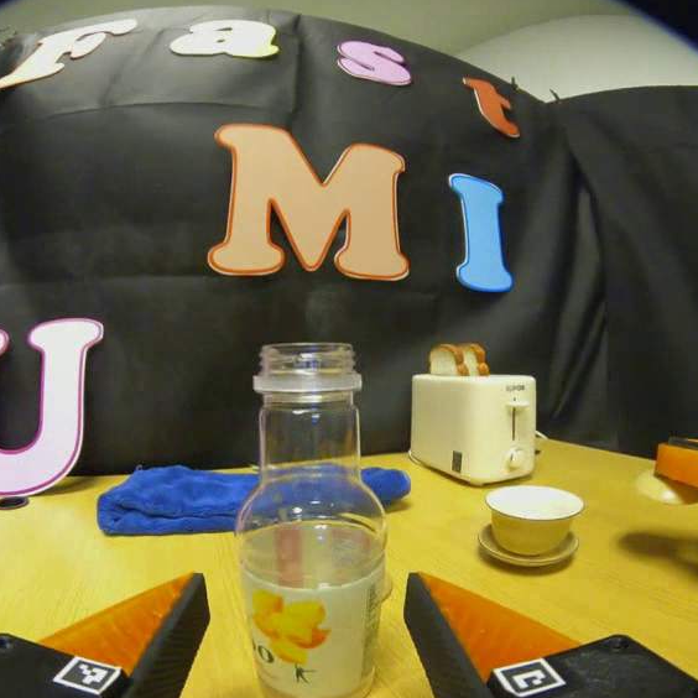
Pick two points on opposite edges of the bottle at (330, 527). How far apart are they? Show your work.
Physical size ~ 5.5 cm
Endpoints: (235, 527), (385, 527)
Size in the image = 385 - 235 = 150 px
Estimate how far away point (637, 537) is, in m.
0.285
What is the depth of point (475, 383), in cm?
51.9
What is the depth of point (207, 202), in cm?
58.5
